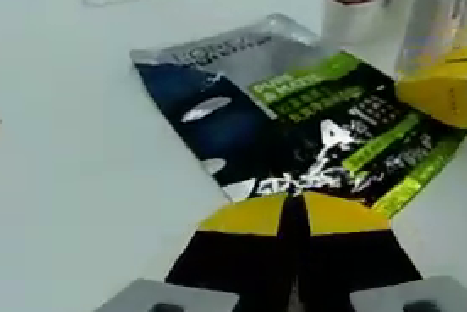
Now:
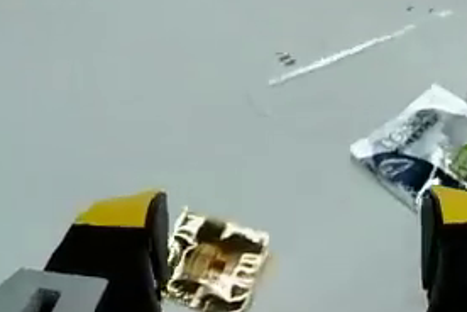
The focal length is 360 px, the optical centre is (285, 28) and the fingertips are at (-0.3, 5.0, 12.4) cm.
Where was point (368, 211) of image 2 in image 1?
[115, 115]
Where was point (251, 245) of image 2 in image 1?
out of view
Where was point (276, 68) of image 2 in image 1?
out of view
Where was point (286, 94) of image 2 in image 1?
[111, 10]
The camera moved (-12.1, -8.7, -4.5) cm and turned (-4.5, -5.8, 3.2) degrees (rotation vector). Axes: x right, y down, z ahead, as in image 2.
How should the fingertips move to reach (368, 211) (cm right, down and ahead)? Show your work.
Same point in image 1: (115, 115)
Lens distortion: too large to triangulate
Estimated depth: about 21.5 cm
Right of the camera: about 5.5 cm
Down from the camera: about 12.2 cm
Offset = (right, down, depth) - fingertips = (5.5, 12.2, 21.5) - (-0.3, 5.0, 12.4) = (5.8, 7.2, 9.1) cm
Between the fingers? no
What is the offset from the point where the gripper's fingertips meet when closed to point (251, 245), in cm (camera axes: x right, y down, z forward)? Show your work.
Same point in image 1: out of view, so can't triangulate
Estimated depth: about 19.4 cm
Right of the camera: about -2.2 cm
Down from the camera: about 13.5 cm
Offset = (right, down, depth) - fingertips = (-2.2, 13.5, 19.4) - (-0.3, 5.0, 12.4) = (-1.9, 8.5, 7.0) cm
Between the fingers? no
